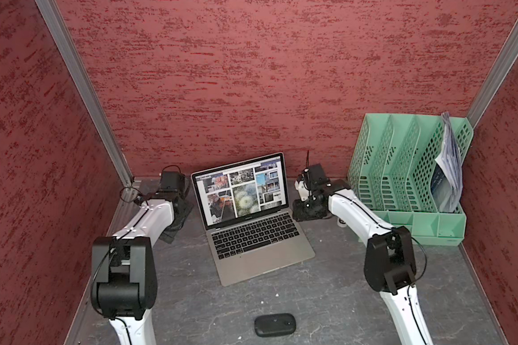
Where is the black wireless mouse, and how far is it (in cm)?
(270, 324), 86.8 cm
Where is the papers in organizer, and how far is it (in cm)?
(447, 180), 96.2 cm
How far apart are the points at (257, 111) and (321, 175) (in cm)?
32.1
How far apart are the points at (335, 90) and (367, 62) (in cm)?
11.7
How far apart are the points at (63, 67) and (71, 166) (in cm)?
27.0
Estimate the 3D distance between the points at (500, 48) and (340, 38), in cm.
44.6
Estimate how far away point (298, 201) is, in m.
0.994
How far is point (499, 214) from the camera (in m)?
0.939
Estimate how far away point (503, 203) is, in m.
0.915
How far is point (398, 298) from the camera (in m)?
0.674
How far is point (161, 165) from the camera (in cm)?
121.6
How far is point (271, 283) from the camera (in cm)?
96.2
